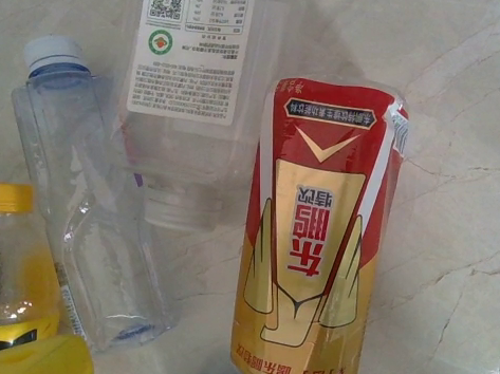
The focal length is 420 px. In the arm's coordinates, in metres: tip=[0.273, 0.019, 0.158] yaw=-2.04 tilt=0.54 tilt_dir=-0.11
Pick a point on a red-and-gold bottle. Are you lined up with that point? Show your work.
Red-and-gold bottle: pixel (311, 260)
Spot straight below the gripper: (337, 290)
Offset right in the image: about -0.011 m
Offset up in the image: about 0.012 m
Image right, in the arm's axes = (cos(yaw), sin(yaw)) = (cos(-2.04), sin(-2.04)) = (-0.452, -0.892)
Image up, in the arm's axes = (-sin(yaw), cos(yaw)) = (0.892, -0.452)
Move = offset right * image right + offset up * image up = -0.011 * (-0.452, -0.892) + 0.012 * (0.892, -0.452) = (0.016, 0.004) m
Goal = tip + move = (0.273, 0.019) + (0.016, 0.004) = (0.289, 0.023) m
Distance to move = sqrt(0.016^2 + 0.004^2) = 0.016 m
Lined up (within 0.02 m)? 0.016 < 0.02, so yes
